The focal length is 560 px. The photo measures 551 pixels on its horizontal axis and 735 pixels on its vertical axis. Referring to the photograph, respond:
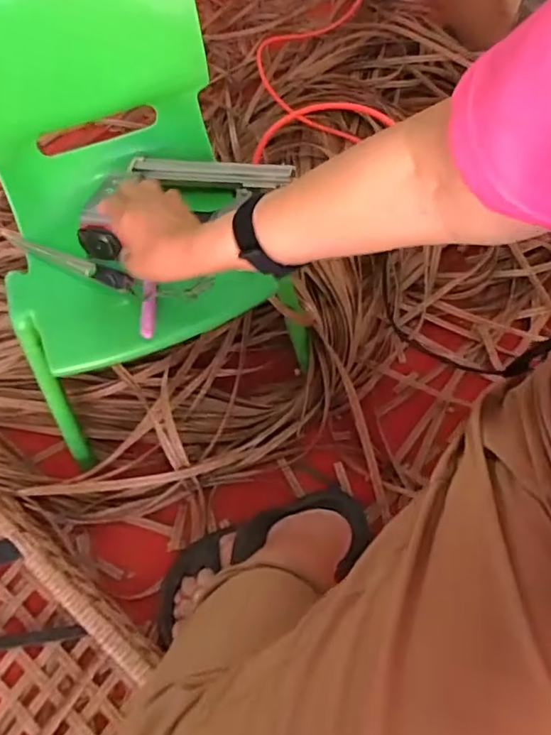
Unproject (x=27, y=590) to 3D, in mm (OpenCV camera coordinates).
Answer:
(-310, 262, 758)

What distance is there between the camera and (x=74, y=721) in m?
0.702

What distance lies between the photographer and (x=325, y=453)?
82.0cm

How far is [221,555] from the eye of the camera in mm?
713

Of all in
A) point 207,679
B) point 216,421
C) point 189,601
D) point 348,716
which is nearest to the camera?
point 348,716

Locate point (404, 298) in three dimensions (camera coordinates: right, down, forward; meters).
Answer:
(0.201, -0.117, 0.874)

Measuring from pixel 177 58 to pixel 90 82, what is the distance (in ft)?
0.351

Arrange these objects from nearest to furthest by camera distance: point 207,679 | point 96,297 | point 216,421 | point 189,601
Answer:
point 207,679 → point 96,297 → point 189,601 → point 216,421

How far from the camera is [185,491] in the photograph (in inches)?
30.93

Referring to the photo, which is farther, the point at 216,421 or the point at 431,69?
the point at 431,69

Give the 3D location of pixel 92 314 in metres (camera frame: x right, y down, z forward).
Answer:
(-0.204, -0.064, 0.611)

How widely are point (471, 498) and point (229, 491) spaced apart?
47.0cm

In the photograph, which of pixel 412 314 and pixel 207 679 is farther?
pixel 412 314

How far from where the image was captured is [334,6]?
4.112 ft

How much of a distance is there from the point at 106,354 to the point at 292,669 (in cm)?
36.6

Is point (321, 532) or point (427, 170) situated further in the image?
point (321, 532)

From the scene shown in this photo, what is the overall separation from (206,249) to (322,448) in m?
0.429

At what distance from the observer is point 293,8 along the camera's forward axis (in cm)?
126.7

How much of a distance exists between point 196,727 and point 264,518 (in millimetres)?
430

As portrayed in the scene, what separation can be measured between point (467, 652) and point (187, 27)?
60.9cm

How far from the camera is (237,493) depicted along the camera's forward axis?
0.795 meters

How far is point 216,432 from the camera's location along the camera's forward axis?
0.816 m

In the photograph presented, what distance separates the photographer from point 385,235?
386mm
